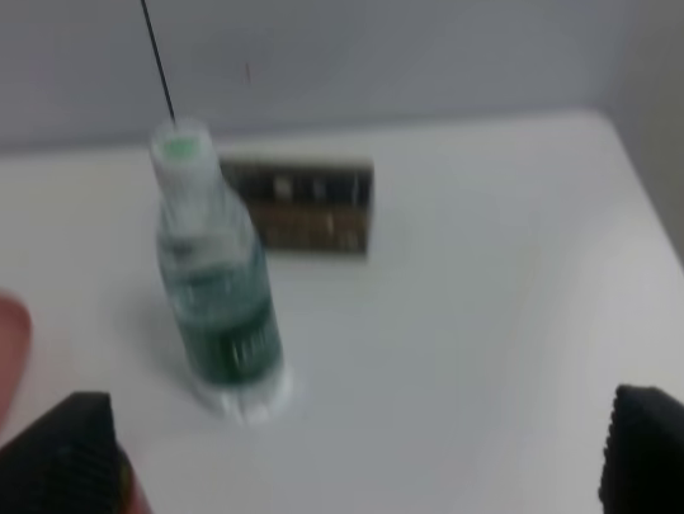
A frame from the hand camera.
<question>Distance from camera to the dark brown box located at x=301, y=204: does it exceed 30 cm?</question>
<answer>yep</answer>
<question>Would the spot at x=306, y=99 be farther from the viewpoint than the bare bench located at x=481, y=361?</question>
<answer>yep</answer>
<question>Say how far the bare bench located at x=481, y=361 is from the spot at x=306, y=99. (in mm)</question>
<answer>Close to 320 mm.</answer>
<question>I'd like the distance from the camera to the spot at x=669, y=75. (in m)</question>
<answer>I'd say 0.702 m.</answer>
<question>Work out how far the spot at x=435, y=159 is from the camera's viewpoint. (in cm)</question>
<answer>The camera is 63.6 cm from the spot at x=435, y=159.</answer>
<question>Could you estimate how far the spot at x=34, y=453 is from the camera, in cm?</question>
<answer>Close to 9.4 cm.</answer>
